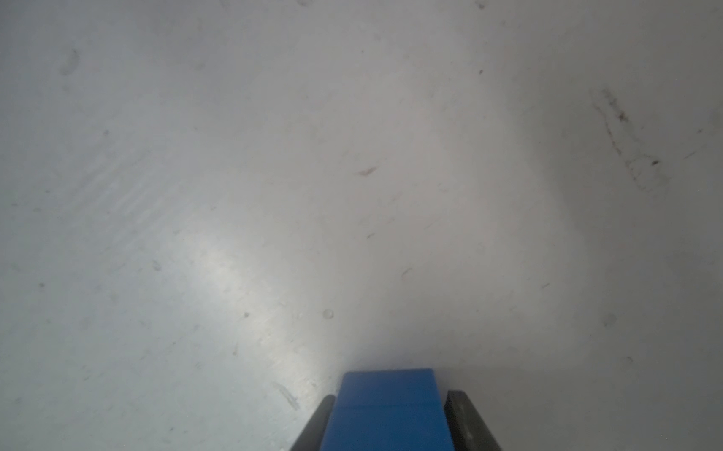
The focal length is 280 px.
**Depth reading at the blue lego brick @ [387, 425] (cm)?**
7.2 centimetres

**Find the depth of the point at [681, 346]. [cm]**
9.0 centimetres

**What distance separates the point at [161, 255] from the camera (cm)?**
9.0 centimetres

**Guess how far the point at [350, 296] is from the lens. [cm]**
9.1 centimetres

